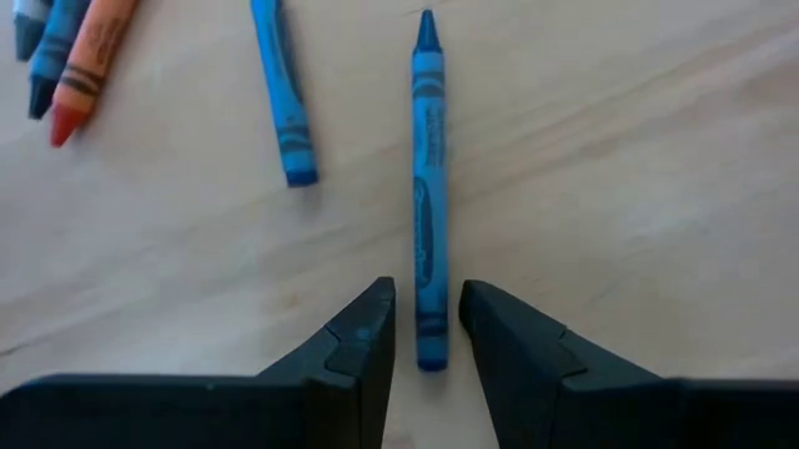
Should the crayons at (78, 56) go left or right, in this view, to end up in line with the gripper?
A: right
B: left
A
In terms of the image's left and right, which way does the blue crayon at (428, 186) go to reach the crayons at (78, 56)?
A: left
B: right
A
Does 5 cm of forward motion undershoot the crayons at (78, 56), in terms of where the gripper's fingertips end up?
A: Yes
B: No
B
